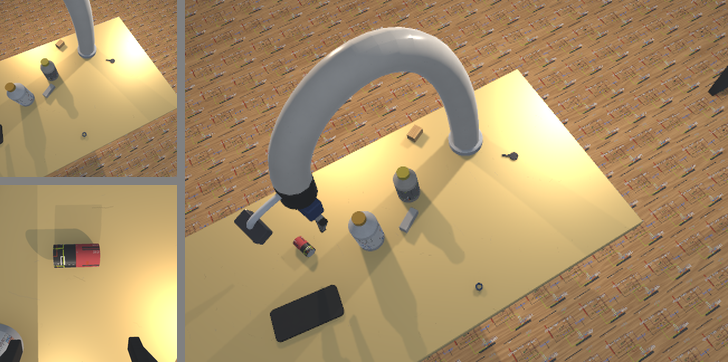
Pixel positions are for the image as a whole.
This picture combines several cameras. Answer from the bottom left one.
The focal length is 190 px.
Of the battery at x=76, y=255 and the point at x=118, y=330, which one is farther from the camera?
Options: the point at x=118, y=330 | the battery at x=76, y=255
the point at x=118, y=330
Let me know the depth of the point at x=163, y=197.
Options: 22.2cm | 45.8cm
22.2cm
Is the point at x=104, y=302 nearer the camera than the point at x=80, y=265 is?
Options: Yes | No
No
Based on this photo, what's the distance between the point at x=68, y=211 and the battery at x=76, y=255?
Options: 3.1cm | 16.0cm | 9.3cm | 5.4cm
5.4cm
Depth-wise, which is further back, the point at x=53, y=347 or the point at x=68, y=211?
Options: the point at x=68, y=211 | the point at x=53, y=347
the point at x=53, y=347
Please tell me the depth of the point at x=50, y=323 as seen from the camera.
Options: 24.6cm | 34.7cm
24.6cm
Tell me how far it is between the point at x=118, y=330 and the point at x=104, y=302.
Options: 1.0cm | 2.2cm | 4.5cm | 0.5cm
4.5cm
